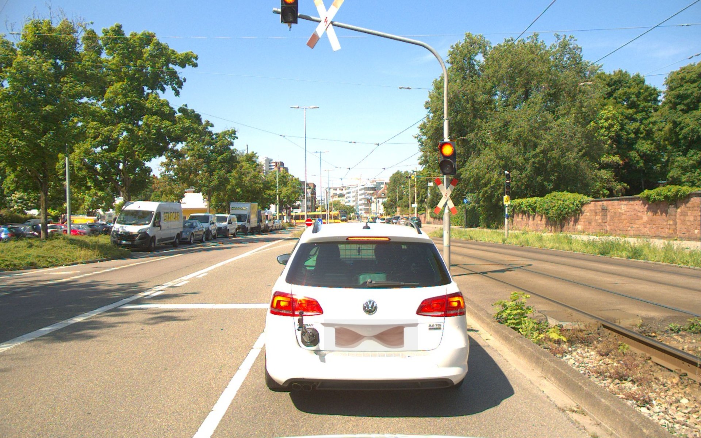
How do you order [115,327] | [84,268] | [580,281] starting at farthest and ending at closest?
[84,268] > [580,281] > [115,327]

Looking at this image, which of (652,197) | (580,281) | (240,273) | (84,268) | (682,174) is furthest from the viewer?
(682,174)

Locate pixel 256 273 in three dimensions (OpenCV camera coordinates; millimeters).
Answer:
(-2738, 1510, 16209)

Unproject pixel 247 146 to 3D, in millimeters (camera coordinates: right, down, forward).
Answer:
(-14612, -8887, 79471)

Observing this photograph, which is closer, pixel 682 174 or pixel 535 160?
pixel 535 160

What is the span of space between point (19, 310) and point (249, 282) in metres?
5.01

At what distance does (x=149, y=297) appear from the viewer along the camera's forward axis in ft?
37.3

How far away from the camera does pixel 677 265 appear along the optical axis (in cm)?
1511

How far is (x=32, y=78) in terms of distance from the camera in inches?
927

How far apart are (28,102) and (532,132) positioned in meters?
39.3

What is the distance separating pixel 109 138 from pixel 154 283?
23100 millimetres

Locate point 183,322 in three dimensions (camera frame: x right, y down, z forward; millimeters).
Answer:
(-2528, 1484, 8605)

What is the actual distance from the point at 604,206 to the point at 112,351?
1232 inches

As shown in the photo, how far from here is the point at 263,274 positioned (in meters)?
15.8

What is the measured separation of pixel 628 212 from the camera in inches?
1200

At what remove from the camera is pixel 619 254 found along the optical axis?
726 inches

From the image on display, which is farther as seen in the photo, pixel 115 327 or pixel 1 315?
pixel 1 315

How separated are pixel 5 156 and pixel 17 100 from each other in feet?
6.68

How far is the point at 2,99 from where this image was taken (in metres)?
21.6

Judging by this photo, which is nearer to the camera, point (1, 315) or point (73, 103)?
point (1, 315)

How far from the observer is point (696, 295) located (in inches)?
383

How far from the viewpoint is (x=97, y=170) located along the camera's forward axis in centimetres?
3651

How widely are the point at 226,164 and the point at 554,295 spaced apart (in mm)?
48623
